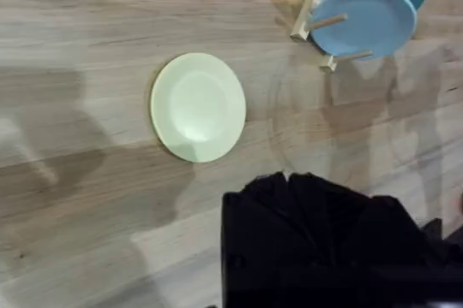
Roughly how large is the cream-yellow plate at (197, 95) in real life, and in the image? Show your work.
True size ≈ 11.4 cm
Opposite edges: (198, 53), (198, 162)
Size in pixels = 162 − 53 = 109 px
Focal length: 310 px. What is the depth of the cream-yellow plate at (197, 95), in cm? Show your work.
Depth = focal length × true size ÷ size in pixels = 310 × 11.4 ÷ 109 = 32.4 cm
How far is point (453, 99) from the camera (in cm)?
68.2
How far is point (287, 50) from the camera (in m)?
0.402
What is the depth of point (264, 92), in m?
0.386
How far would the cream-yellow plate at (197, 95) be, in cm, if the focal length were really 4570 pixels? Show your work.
Depth = focal length × true size ÷ size in pixels = 4570 × 11.4 ÷ 109 = 478.0 cm
